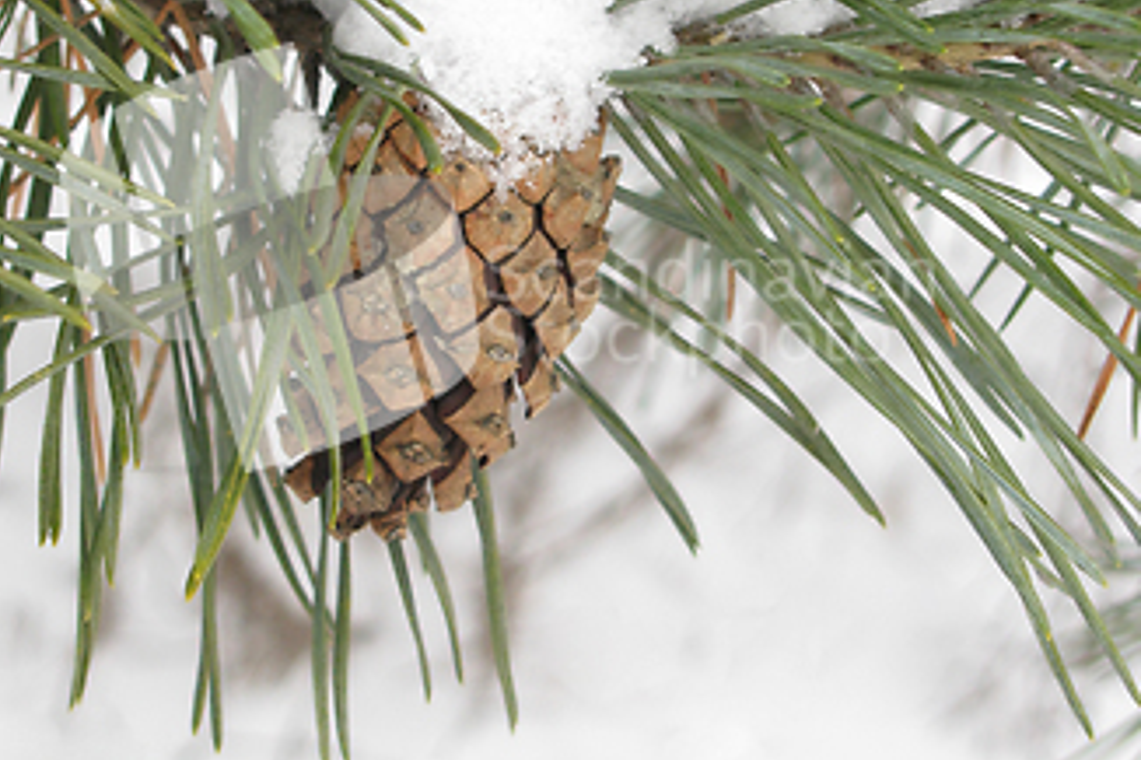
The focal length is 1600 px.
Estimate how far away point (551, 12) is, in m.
0.17
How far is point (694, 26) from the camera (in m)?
0.18
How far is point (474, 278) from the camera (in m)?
0.17
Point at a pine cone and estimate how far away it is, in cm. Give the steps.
Pixel: (449, 316)
Endpoints: (348, 534), (600, 124)
Span in pixels = √((600 - 348)² + (534 - 124)²) = 481 px
True span ≈ 5.3 cm
Distance from the camera = focal length · true span / span in pixels = 1600 · 5.3 / 481 = 17.6 cm
